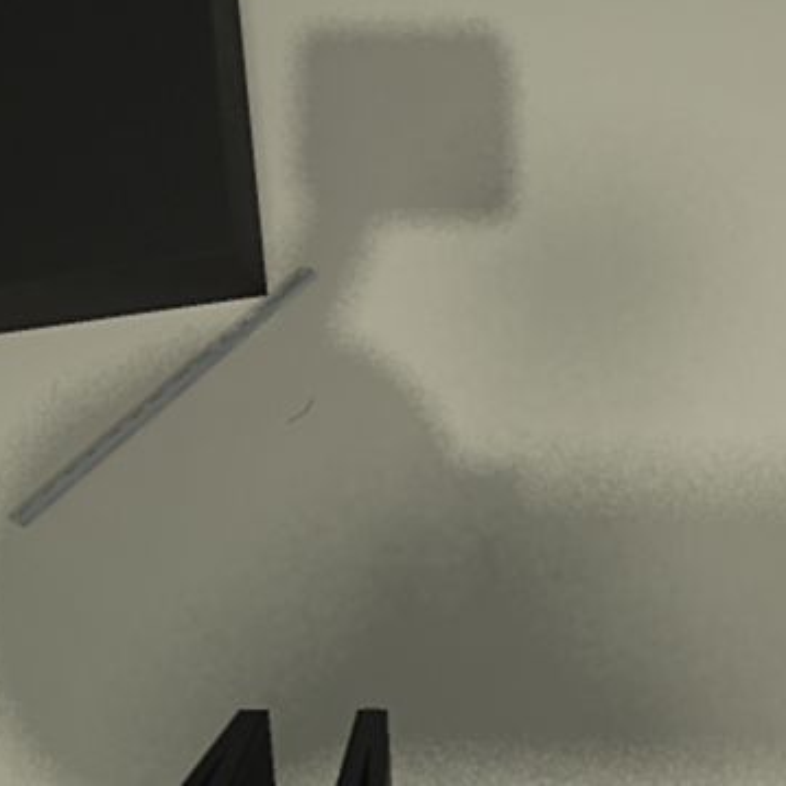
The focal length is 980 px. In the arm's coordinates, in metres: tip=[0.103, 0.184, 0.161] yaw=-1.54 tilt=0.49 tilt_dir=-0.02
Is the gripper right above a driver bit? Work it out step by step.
Driver bit: pixel (165, 399)
Where the gripper would land: (411, 693)
Offset right in the picture ~ -0.055 m
Offset up in the picture ~ 0.062 m
Picture right, in the arm's axes = (cos(yaw), sin(yaw)) = (cos(-1.54), sin(-1.54)) = (0.031, -1.000)
Picture up, in the arm's axes = (-sin(yaw), cos(yaw)) = (1.000, 0.031)
Move = offset right * picture right + offset up * picture up = -0.055 * (0.031, -1.000) + 0.062 * (1.000, 0.031) = (0.060, 0.057) m
Goal = tip + move = (0.103, 0.184) + (0.060, 0.057) = (0.163, 0.241) m
Distance to move = sqrt(0.060**2 + 0.057**2) = 0.083 m
Lined up (within 0.02 m)? 0.083 >= 0.02, so no
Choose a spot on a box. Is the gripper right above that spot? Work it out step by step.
Box: pixel (97, 136)
Where the gripper would land: (411, 693)
Offset right in the picture ~ -0.064 m
Offset up in the picture ~ 0.112 m
Picture right, in the arm's axes = (cos(yaw), sin(yaw)) = (cos(-1.54), sin(-1.54)) = (0.031, -1.000)
Picture up, in the arm's axes = (-sin(yaw), cos(yaw)) = (1.000, 0.031)
Move = offset right * picture right + offset up * picture up = -0.064 * (0.031, -1.000) + 0.112 * (1.000, 0.031) = (0.110, 0.067) m
Goal = tip + move = (0.103, 0.184) + (0.110, 0.067) = (0.213, 0.251) m
Distance to move = sqrt(0.110**2 + 0.067**2) = 0.129 m
Lined up (within 0.02 m)? 0.129 >= 0.02, so no
